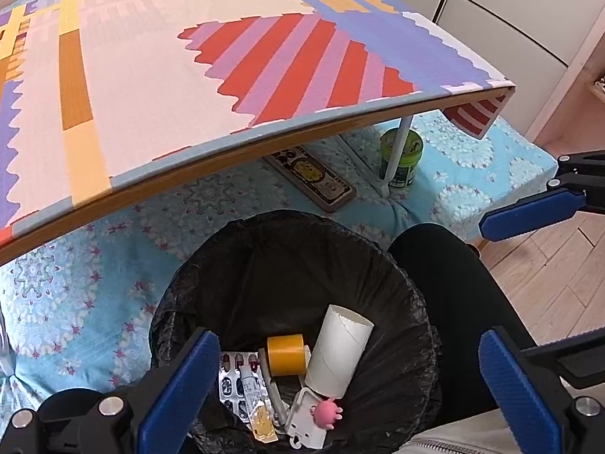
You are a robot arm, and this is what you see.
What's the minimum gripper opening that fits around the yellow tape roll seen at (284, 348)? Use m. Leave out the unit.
0.041

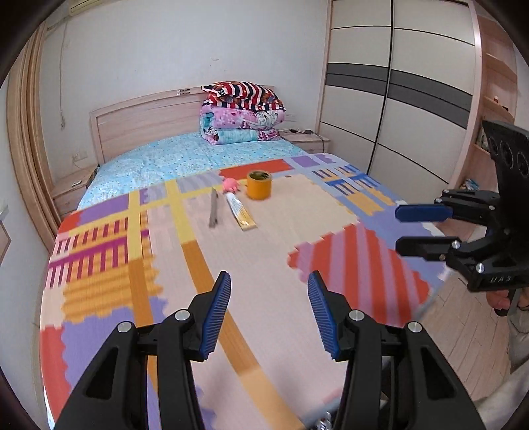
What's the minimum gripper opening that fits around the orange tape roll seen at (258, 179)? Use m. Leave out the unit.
0.045

